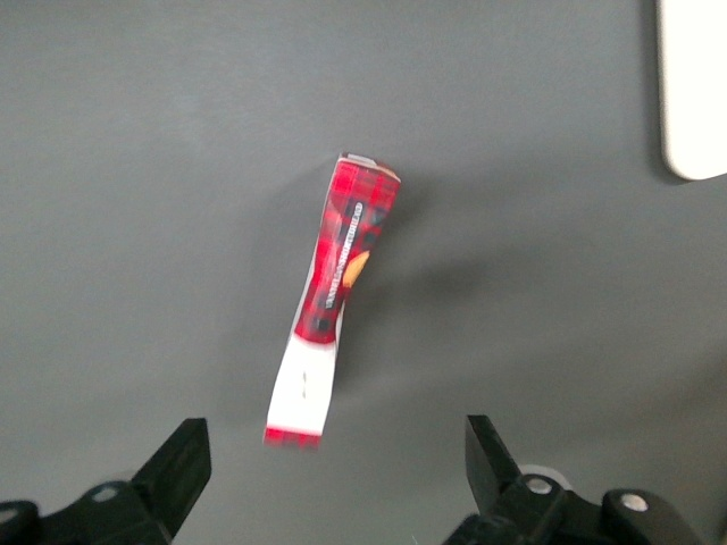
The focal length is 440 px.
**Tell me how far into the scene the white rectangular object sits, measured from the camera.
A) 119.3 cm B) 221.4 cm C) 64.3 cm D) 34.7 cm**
D

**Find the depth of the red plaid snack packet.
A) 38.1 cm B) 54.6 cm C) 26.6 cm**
C

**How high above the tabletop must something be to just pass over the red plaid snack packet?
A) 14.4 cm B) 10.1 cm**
B

